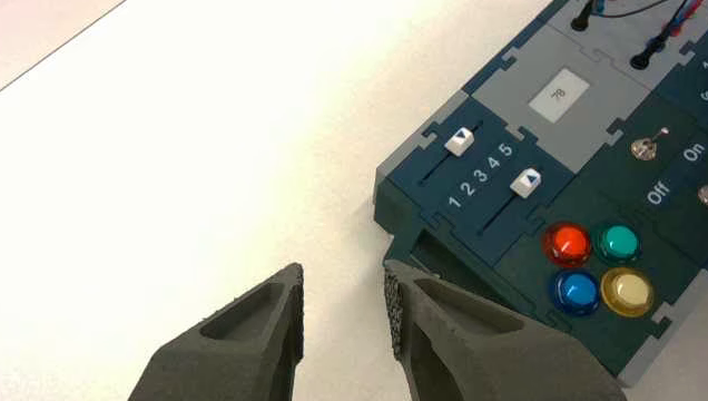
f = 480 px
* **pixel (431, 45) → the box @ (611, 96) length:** 19.0cm.
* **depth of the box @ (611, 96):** 39.2cm.
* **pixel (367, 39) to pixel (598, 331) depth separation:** 18.8cm.
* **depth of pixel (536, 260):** 34.5cm.
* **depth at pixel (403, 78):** 50.0cm.
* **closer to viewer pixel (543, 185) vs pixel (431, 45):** Pixel (543, 185).
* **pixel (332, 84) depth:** 49.8cm.
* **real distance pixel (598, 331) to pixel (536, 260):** 5.8cm.
